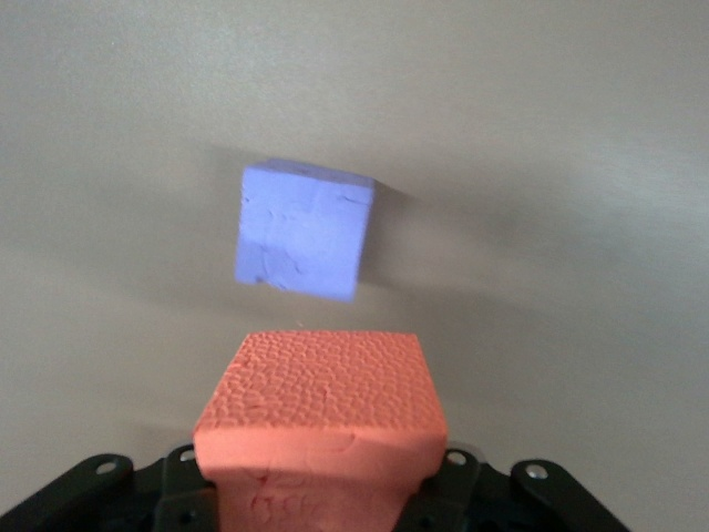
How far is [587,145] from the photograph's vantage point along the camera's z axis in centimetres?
24.5

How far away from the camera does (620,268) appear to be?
26.6cm

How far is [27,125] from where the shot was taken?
0.842 ft

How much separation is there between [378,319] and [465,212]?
0.09 meters

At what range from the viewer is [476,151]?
24.9 cm

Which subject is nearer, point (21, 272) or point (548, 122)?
point (548, 122)

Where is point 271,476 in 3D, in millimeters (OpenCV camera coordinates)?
(-20, 47, 98)

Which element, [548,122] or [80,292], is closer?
[548,122]

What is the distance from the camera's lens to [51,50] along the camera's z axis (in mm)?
243

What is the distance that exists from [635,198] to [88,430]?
411 mm

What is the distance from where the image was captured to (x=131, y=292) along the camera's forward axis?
0.29 metres

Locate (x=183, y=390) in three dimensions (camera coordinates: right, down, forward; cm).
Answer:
(-12.6, 8.7, 30.9)

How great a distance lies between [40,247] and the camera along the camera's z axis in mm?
280

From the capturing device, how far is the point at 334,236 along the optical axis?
208 millimetres

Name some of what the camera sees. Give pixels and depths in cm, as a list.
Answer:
- orange block (321, 411): 10.2 cm
- purple-blue cube (301, 228): 20.8 cm

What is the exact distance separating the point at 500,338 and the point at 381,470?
8.10 inches

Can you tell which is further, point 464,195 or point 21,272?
point 21,272

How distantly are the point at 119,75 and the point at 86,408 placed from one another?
9.29 inches
